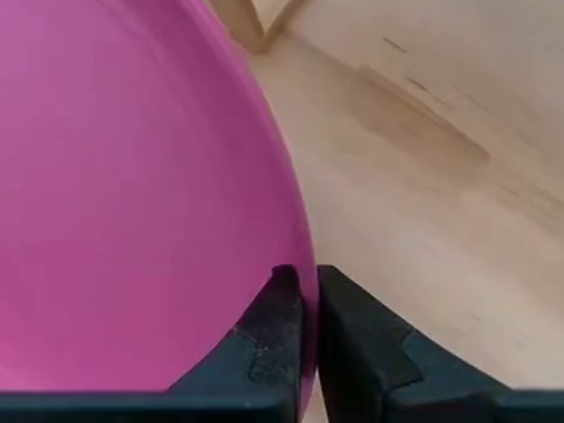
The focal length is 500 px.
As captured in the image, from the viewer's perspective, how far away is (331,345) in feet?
0.288

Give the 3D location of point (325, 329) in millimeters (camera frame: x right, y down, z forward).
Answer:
(8, 21, 91)

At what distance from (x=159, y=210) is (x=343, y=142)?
13.7 cm

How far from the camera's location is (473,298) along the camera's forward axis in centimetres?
21.8

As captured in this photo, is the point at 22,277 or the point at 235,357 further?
the point at 22,277

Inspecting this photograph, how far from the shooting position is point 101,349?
139mm

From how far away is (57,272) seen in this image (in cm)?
13.5

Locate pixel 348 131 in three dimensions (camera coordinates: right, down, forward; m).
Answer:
(0.031, -0.038, 0.239)

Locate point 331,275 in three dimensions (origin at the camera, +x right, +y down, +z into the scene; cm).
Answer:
(1.0, 1.3, 10.1)

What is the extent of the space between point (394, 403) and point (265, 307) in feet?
0.096

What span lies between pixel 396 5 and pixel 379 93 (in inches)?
1.84

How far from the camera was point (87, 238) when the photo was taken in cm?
12.8

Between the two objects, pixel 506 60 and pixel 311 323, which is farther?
pixel 506 60

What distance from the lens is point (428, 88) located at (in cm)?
23.6

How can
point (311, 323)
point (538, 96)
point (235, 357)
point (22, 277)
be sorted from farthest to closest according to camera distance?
point (538, 96)
point (22, 277)
point (311, 323)
point (235, 357)

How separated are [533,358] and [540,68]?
0.421 feet

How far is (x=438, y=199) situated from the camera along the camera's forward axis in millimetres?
227

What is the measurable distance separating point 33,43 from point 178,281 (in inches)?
2.56

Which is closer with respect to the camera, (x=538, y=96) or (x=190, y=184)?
(x=190, y=184)

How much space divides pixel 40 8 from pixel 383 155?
163mm

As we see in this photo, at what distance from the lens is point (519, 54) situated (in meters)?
0.232

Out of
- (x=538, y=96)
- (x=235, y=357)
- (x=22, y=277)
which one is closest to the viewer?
(x=235, y=357)

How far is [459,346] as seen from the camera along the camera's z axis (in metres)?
0.216
